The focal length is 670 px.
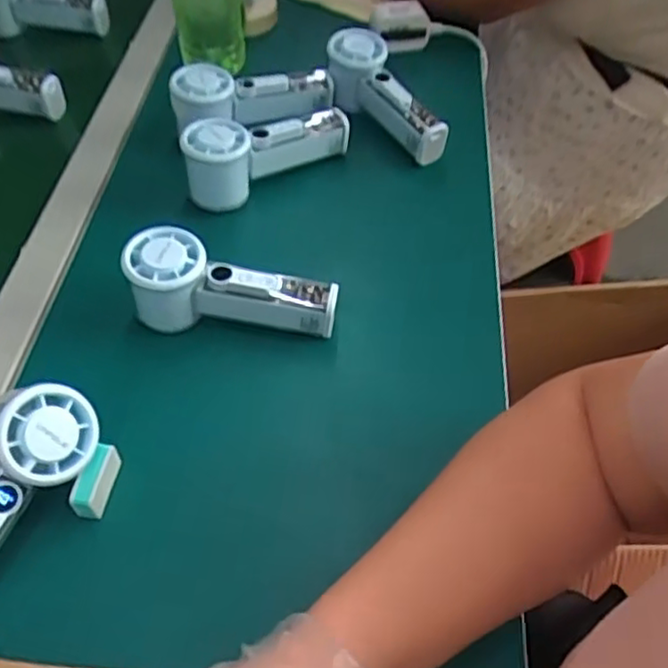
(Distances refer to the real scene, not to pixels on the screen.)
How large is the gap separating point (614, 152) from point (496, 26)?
0.216 metres

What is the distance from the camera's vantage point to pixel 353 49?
2.043 feet

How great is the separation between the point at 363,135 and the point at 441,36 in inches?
9.00

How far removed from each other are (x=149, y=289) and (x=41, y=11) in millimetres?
488

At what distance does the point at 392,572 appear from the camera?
31.6 cm

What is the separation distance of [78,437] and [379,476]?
46.3 cm

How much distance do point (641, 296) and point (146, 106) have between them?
0.726m

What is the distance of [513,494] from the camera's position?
33.6 cm

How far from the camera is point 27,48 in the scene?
843 mm

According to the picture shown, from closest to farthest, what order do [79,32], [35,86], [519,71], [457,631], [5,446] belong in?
[457,631], [5,446], [35,86], [79,32], [519,71]

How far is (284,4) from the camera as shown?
2.784 ft

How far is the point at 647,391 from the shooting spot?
0.335 metres

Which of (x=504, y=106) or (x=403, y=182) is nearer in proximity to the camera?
(x=403, y=182)

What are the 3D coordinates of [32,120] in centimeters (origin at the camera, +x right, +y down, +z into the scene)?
(-30.1, -21.3, 67.0)

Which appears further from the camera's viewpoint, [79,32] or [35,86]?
[79,32]

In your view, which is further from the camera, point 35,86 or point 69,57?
point 69,57

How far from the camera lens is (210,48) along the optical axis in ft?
2.237

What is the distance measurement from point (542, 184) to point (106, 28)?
56.1cm

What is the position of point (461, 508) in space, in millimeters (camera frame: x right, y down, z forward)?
(64, 87, 336)

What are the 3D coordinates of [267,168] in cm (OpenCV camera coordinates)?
(-5.9, -14.7, 59.6)

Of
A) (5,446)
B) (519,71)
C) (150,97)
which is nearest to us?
(5,446)

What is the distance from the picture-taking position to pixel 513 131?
884 millimetres

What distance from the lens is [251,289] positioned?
0.468m
